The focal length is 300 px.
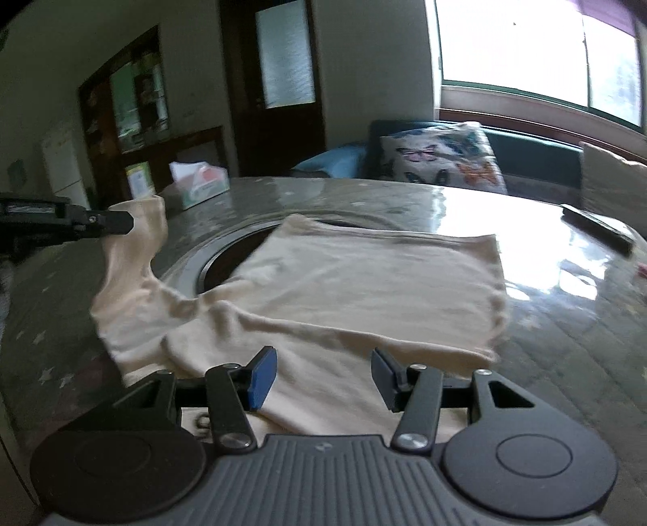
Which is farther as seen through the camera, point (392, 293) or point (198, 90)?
point (198, 90)

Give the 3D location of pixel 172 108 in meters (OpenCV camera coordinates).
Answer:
(-1.501, -1.719, 2.355)

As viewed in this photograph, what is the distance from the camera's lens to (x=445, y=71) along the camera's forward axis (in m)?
1.960

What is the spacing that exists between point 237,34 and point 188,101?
0.791m

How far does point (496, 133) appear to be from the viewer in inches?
55.15

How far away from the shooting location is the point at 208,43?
187.4 cm

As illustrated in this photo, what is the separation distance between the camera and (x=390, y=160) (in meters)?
1.521

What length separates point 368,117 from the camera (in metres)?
1.831

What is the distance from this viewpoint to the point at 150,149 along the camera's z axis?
2031 mm

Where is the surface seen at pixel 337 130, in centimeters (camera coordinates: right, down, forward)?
(10.4, -107.4, 196.4)

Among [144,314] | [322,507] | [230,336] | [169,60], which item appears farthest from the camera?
[169,60]

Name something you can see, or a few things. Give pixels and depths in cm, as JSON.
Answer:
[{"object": "round glossy table", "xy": [546, 308], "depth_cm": 23.3}, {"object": "cream garment", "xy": [364, 279], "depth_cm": 29.9}, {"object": "butterfly cushion", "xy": [440, 162], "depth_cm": 137.5}, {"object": "tissue box", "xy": [199, 182], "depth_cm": 57.1}]

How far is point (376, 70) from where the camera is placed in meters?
1.623

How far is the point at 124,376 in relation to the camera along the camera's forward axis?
0.201m

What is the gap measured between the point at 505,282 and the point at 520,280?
0.033 metres

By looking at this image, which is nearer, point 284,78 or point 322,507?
point 322,507

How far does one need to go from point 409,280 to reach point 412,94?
1874 mm

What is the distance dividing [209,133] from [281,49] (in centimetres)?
99.9
